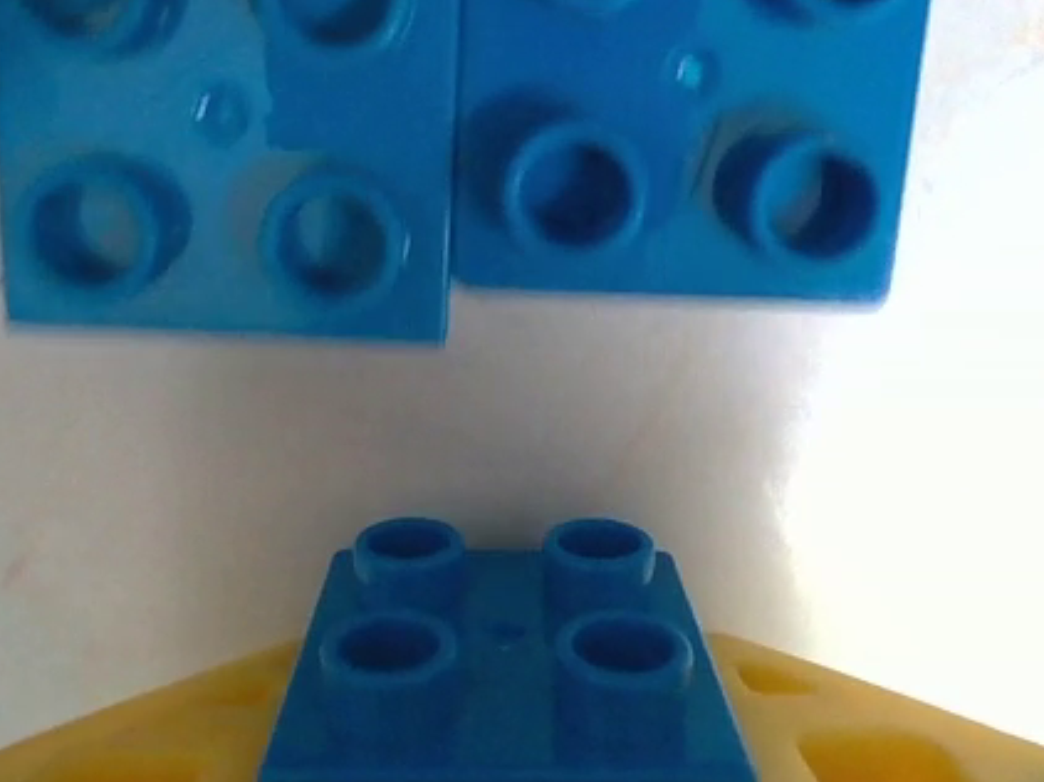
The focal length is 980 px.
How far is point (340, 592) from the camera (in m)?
0.083
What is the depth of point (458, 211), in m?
0.067
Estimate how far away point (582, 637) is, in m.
0.071
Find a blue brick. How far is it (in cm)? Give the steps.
Location: (503, 743)
Edges: (278, 721), (733, 721)
Size in pixels = 733 - 278 = 455 px
True size ≈ 3.1 cm
Distance = focal length × true size / size in pixels = 980 × 3.1 / 455 = 6.7 cm
